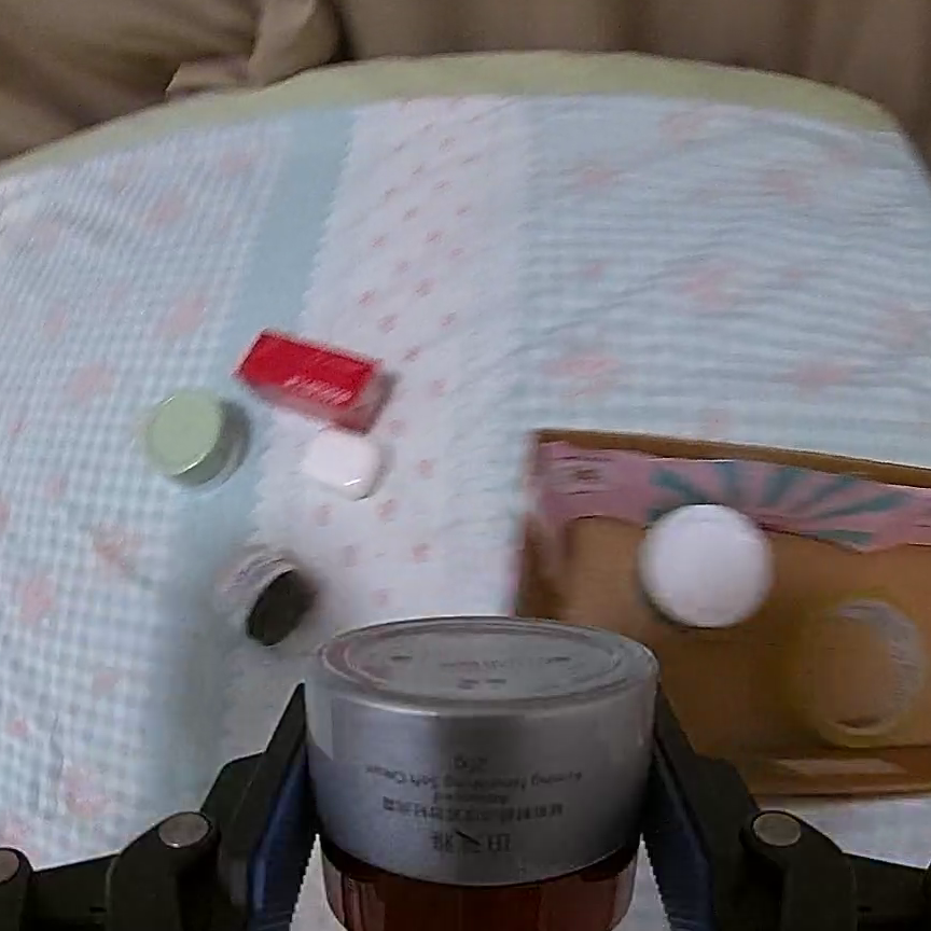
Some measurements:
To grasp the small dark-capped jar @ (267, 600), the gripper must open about 56 mm.
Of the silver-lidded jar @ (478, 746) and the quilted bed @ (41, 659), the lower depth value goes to the silver-lidded jar.
